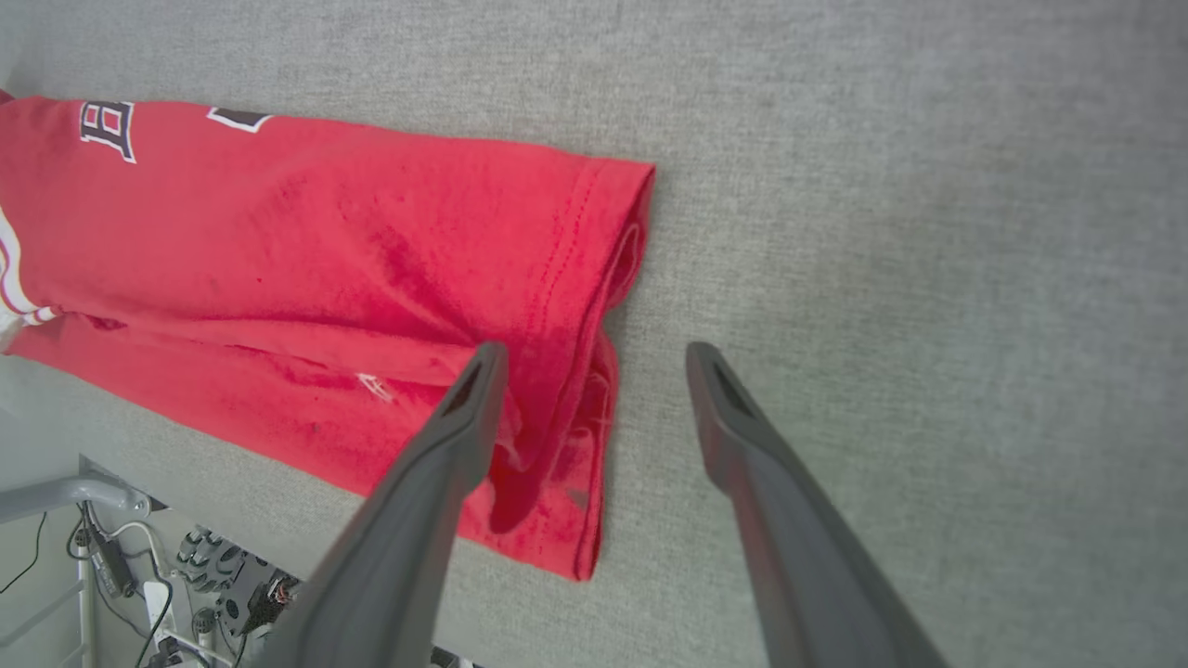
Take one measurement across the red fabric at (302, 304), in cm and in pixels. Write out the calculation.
Physical span ≈ 14.3 cm
Endpoints: (279, 459), (330, 122)
Span in pixels = sqrt((330 - 279)^2 + (459 - 122)^2) = 341 px
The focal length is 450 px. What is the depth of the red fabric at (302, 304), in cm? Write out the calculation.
Depth = focal length * physical span / span in pixels = 450 * 14.3 / 341 = 18.9 cm
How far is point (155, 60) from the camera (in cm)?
20.8
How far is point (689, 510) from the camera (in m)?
0.14
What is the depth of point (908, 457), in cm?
12.0
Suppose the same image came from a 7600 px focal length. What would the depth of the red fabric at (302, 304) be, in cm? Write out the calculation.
Depth = focal length * physical span / span in pixels = 7600 * 14.3 / 341 = 318.7 cm
